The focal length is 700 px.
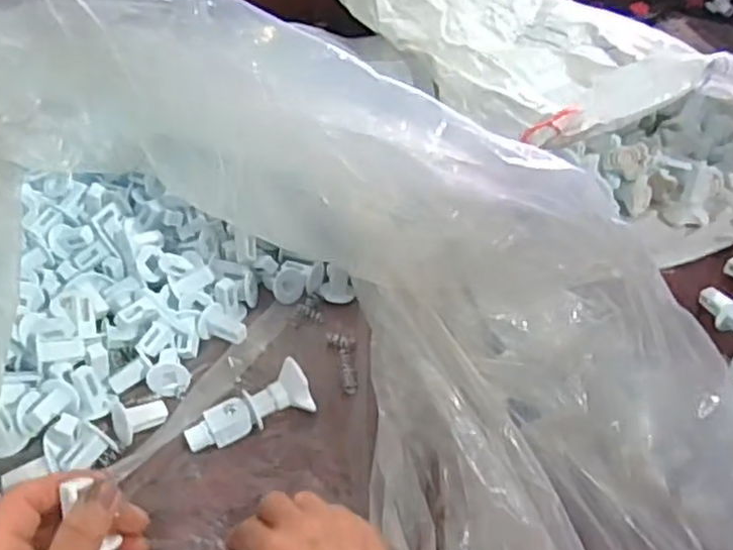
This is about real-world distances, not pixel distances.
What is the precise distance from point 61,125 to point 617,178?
544mm

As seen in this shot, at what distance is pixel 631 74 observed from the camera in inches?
23.44

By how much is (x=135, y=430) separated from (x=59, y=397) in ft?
0.22

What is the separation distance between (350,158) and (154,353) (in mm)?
221

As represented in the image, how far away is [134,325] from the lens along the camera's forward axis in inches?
22.65

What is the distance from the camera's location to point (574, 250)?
0.50 m

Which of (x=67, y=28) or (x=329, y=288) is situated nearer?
(x=67, y=28)

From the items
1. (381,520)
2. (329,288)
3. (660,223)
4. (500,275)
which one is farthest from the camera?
(660,223)

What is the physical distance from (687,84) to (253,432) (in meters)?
0.45

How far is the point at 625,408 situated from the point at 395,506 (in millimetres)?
180

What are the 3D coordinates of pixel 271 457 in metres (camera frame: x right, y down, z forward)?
(-0.071, 0.135, 0.512)

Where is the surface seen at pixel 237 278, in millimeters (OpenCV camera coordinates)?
(-114, 3, 611)

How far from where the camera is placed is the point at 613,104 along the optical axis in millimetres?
587

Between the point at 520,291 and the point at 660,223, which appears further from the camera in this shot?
the point at 660,223

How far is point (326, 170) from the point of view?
0.54 m

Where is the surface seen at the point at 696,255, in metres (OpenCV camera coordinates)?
(0.325, -0.019, 0.710)

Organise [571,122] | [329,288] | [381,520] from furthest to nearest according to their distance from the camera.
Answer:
[329,288] → [571,122] → [381,520]

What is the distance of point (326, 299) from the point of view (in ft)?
2.08

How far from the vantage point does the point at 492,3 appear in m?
0.82

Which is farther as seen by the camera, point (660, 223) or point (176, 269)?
point (660, 223)

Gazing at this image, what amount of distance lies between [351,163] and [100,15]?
0.668 feet

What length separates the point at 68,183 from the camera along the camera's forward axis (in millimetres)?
634

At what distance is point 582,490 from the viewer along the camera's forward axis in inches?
17.42
